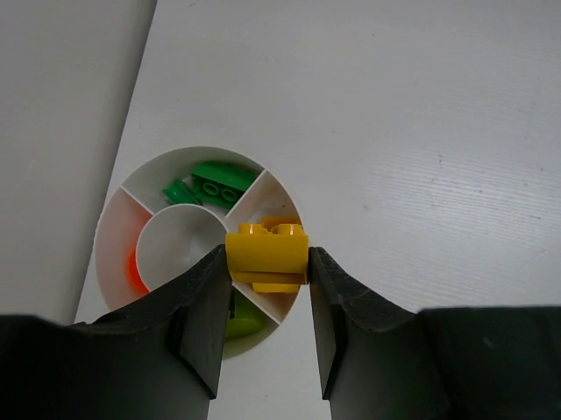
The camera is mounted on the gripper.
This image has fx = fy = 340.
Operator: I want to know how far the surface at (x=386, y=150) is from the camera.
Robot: about 317 millimetres
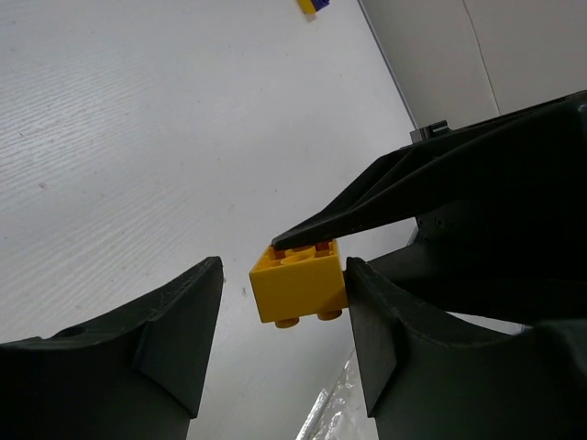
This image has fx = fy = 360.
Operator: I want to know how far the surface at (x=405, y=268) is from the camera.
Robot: about 151 millimetres
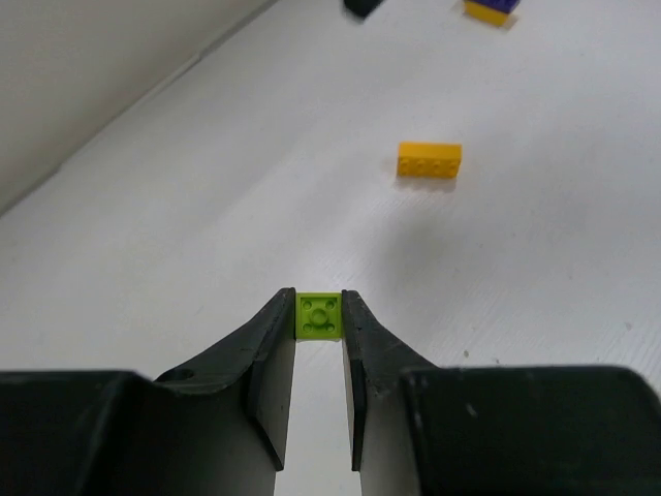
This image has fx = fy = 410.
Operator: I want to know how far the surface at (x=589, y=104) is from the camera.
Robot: about 450 millimetres
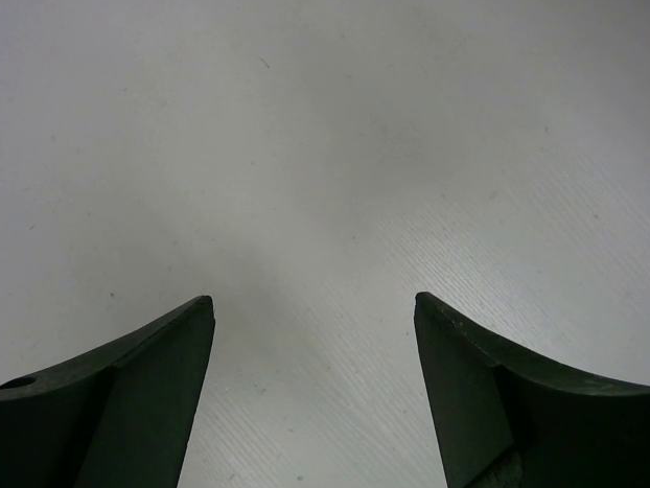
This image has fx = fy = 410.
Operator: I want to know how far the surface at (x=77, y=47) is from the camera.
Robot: about 334 millimetres
